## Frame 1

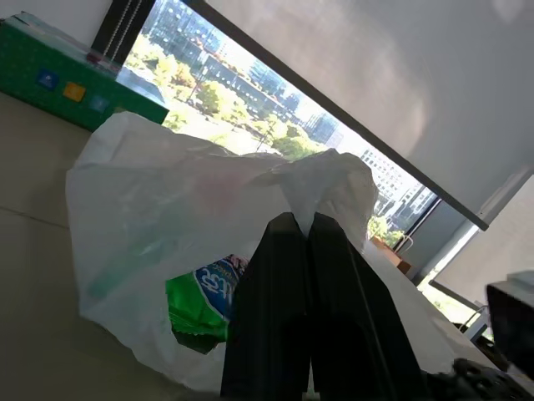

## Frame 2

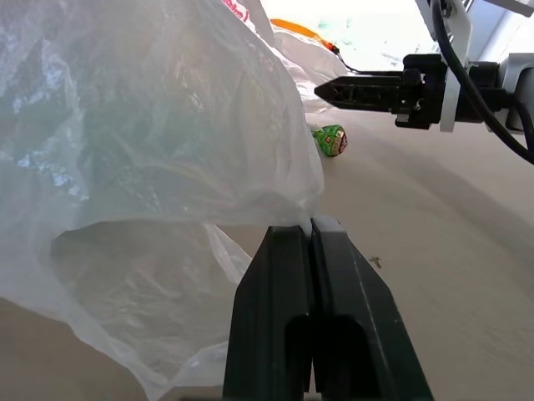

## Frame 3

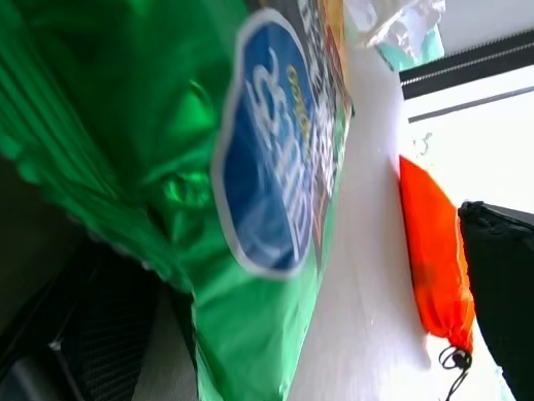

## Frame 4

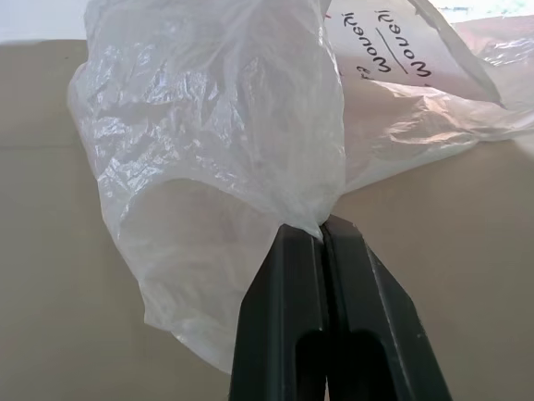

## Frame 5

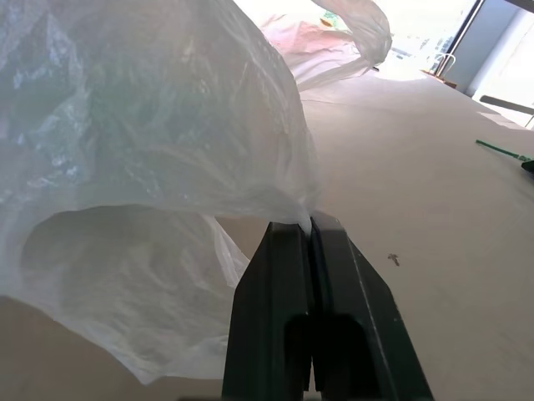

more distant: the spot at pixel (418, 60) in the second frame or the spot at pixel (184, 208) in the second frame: spot at pixel (418, 60) in the second frame
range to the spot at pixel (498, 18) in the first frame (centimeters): 92.2
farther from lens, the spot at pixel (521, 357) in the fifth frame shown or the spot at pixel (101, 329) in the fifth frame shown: spot at pixel (521, 357) in the fifth frame shown
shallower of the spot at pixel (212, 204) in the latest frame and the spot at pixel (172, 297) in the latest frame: spot at pixel (212, 204) in the latest frame
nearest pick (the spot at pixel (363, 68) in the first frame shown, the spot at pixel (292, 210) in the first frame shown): spot at pixel (292, 210) in the first frame shown
